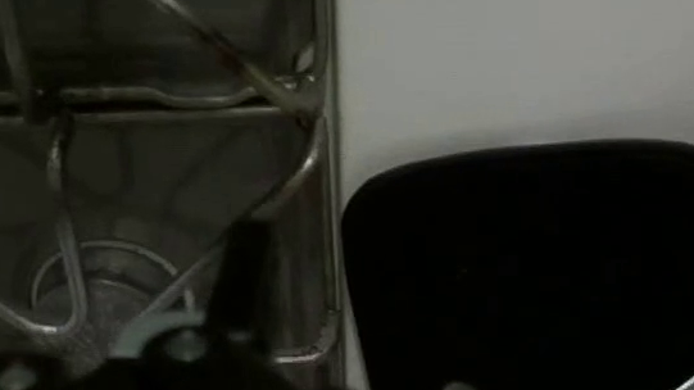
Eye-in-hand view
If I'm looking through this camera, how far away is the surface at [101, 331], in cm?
About 45.0 cm from the camera.
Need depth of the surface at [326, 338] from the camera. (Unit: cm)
That's 42.9 cm.
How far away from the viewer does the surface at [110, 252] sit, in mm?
About 432 mm from the camera.
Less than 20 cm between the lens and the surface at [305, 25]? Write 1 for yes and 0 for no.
0
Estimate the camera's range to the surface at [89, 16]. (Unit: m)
I'd estimate 0.366 m.
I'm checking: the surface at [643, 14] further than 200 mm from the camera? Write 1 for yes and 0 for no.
1
